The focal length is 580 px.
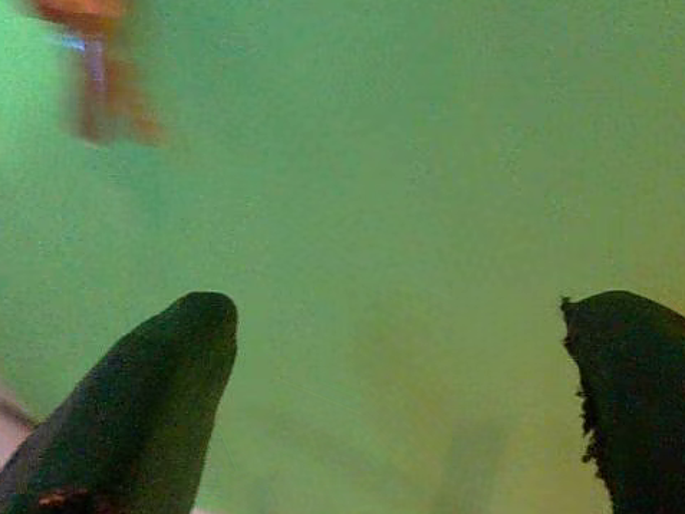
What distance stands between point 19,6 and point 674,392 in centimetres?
18.0

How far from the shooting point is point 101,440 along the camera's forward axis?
6.4cm

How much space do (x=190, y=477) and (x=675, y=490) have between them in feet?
0.201

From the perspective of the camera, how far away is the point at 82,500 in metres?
0.059

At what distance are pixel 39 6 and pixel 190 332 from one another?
0.121m

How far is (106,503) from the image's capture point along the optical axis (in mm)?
60

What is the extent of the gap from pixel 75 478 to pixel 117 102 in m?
0.133

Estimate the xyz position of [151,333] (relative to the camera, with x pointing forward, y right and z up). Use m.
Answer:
(0.084, -0.027, -0.011)

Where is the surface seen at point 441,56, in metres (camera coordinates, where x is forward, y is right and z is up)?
(0.127, 0.022, 0.044)

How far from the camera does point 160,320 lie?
0.090 meters

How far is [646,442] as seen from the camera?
7.4 centimetres

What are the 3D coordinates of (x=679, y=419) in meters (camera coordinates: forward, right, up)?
(0.070, 0.041, -0.020)

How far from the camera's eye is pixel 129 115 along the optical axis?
170 millimetres

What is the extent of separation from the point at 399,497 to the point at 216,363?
0.580ft

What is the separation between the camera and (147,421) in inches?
2.66

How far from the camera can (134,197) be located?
0.192 meters

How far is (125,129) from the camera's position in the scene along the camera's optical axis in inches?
6.86
